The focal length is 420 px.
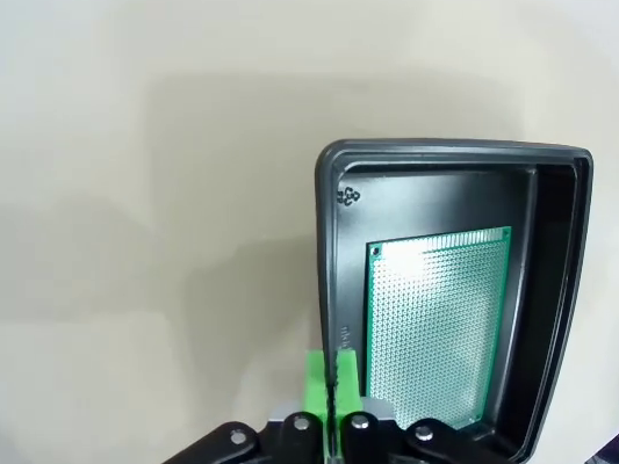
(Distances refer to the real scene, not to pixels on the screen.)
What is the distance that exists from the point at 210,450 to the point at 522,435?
0.180 meters

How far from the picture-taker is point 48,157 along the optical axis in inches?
6.00

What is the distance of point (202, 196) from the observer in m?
0.179

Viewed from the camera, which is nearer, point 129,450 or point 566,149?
point 566,149

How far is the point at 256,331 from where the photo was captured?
0.200m

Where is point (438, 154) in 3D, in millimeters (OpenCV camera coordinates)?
(40, -24, 125)

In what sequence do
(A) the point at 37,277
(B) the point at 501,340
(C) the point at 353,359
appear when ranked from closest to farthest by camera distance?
(C) the point at 353,359, (A) the point at 37,277, (B) the point at 501,340

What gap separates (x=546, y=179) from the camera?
0.540 feet

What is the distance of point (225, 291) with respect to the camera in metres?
0.191

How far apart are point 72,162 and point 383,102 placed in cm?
14.7

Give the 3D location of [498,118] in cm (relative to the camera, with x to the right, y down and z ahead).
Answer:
(11.1, -6.8, 22.4)

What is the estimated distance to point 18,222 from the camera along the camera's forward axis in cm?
15.2

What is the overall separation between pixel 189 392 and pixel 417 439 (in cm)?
13.5

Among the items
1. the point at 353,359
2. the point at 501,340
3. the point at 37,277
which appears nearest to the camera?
the point at 353,359

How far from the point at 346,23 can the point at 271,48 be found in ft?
0.130

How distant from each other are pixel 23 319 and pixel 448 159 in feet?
0.629

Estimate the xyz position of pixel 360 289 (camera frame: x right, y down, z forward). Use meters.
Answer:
(0.019, 0.022, 0.156)

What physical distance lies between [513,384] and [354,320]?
10.5 centimetres

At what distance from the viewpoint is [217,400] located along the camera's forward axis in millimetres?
201

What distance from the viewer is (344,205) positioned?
14.5cm

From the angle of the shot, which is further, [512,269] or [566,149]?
[512,269]

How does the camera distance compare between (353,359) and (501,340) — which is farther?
(501,340)

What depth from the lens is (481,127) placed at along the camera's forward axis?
0.724ft
